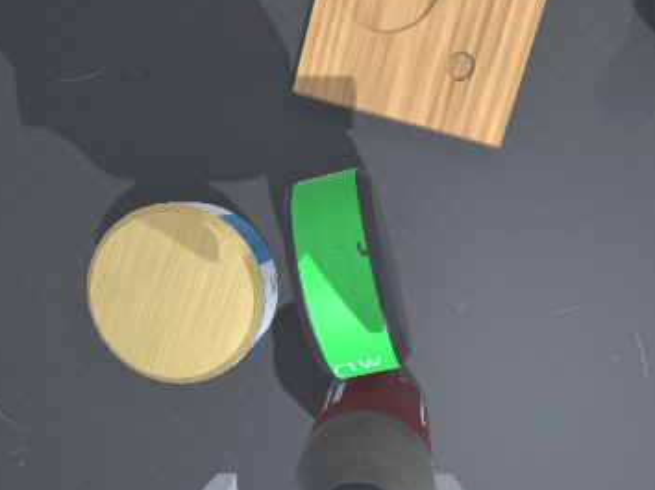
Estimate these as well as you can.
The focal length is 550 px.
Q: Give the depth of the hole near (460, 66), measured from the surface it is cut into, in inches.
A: 0.2
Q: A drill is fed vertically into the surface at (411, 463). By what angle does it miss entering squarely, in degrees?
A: 59
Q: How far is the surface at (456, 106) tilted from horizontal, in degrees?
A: 0
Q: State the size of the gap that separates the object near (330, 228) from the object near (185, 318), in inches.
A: 1.0
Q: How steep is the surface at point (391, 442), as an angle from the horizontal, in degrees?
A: 59
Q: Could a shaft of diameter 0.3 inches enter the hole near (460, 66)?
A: yes
